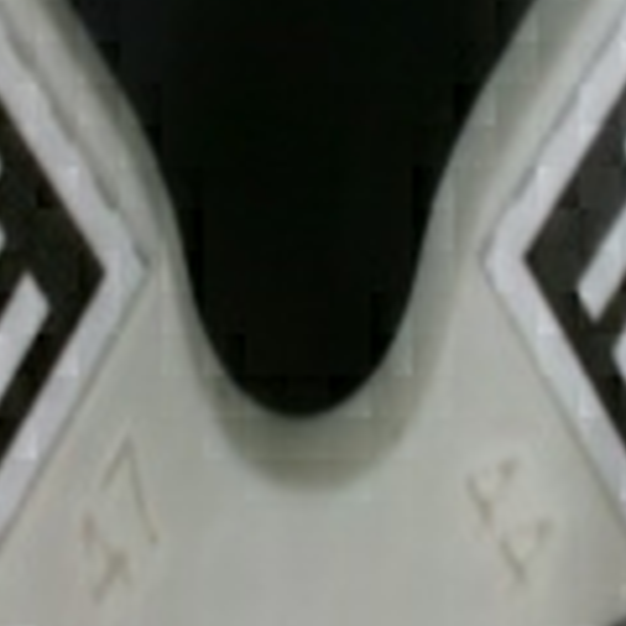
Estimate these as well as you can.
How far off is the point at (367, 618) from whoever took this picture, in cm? approximately 7.8 cm
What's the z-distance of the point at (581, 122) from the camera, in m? approximately 0.073 m
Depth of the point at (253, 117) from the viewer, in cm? approximately 10.7 cm
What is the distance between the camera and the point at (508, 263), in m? approximately 0.074 m
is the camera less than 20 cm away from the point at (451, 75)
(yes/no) yes
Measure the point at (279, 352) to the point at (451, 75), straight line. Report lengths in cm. approximately 3.0 cm
